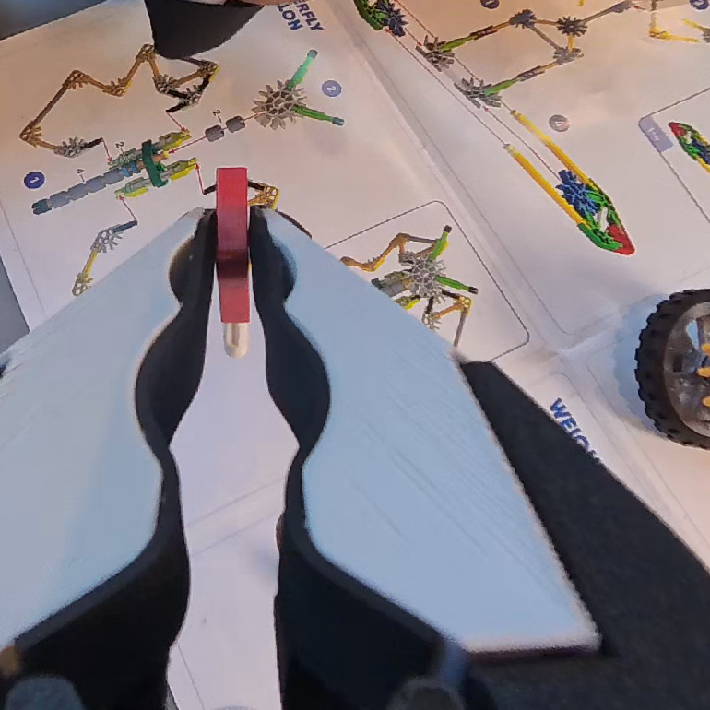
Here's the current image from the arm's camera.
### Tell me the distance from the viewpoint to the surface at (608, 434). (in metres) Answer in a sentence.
The distance between the lens and the surface at (608, 434) is 0.24 metres.

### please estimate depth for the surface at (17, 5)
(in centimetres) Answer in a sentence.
The z-distance from the camera to the surface at (17, 5) is 25 centimetres.

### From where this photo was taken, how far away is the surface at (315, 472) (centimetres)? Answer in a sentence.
In this image, the depth of the surface at (315, 472) is roughly 8 centimetres.

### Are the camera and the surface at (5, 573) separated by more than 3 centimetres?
yes

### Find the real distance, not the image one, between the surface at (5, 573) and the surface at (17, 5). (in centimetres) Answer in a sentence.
A straight line from the surface at (5, 573) to the surface at (17, 5) would be 25 centimetres long.

